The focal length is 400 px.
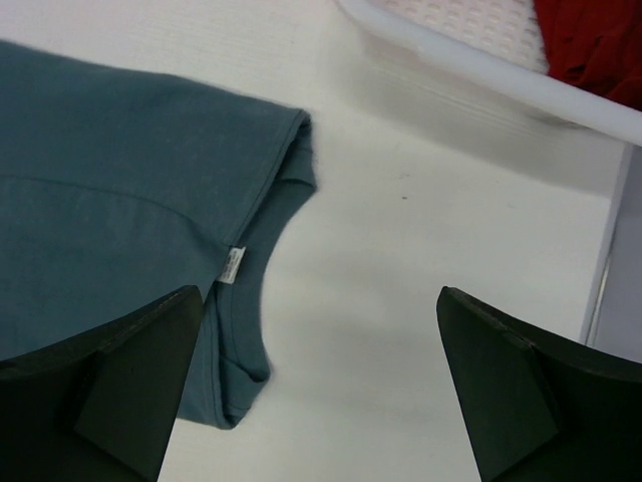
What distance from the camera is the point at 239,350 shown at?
0.289 metres

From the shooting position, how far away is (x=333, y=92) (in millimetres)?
296

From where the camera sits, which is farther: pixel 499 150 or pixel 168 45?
pixel 499 150

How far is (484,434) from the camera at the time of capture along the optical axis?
107 mm

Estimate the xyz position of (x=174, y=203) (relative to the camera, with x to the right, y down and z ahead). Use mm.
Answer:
(-97, -24, 268)

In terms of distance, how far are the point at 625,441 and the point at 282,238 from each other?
248mm

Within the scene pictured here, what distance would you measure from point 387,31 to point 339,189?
0.121m

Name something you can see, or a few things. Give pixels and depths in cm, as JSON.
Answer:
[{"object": "basket", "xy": [482, 68], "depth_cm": 20.5}]

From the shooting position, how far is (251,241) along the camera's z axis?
0.942 feet

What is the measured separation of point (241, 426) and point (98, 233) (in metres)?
0.172

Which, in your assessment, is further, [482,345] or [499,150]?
[499,150]

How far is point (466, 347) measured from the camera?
0.390 ft

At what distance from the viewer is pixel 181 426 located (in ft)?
0.948

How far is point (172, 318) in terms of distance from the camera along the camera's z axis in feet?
0.401

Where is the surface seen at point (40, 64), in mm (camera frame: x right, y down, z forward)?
(-189, -119, 266)

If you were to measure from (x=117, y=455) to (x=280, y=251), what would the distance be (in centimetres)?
20.8

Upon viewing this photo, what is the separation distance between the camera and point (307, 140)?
29.0cm

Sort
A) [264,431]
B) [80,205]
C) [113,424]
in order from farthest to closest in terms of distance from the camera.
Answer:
[264,431] → [80,205] → [113,424]
